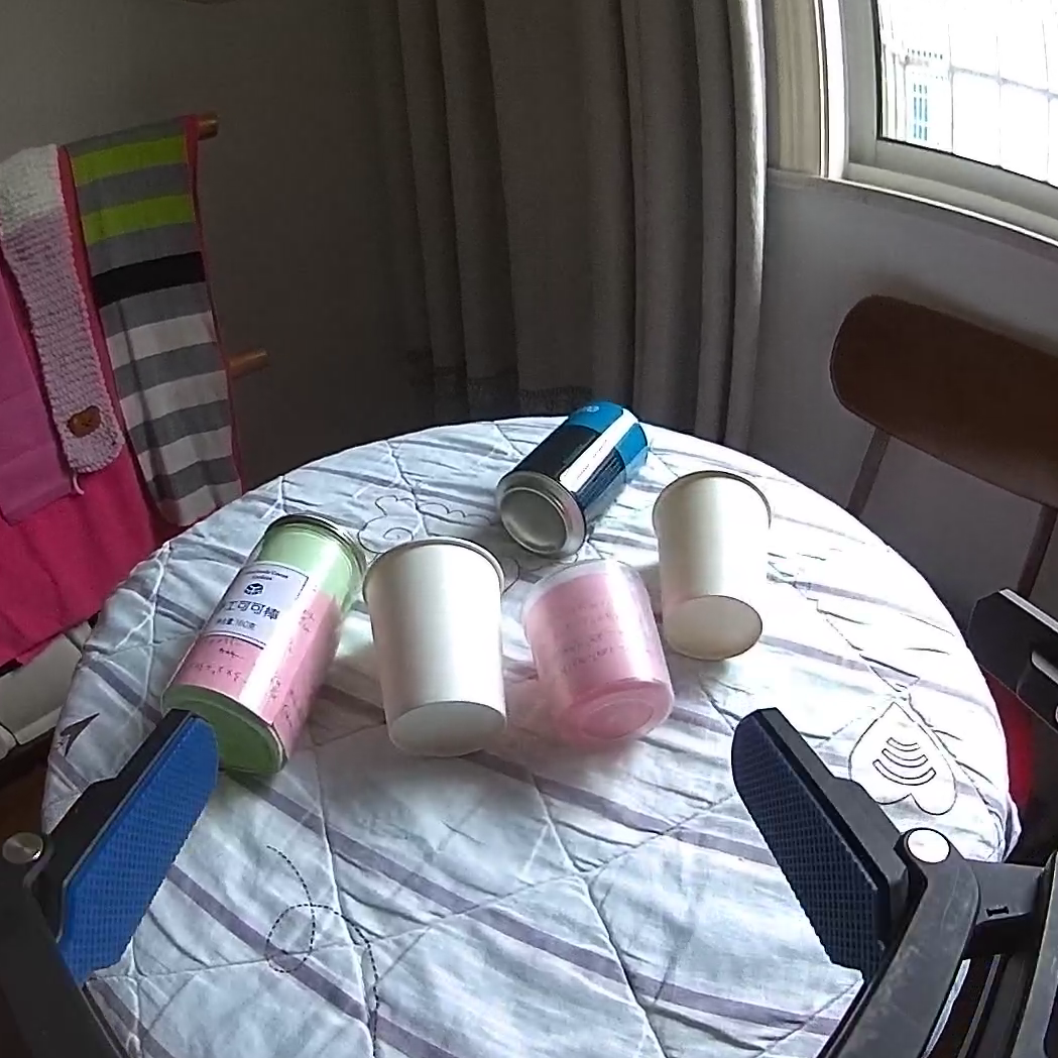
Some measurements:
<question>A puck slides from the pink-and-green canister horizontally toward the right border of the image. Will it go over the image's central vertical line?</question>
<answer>yes</answer>
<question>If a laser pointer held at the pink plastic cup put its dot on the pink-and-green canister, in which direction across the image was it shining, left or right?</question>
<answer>left</answer>
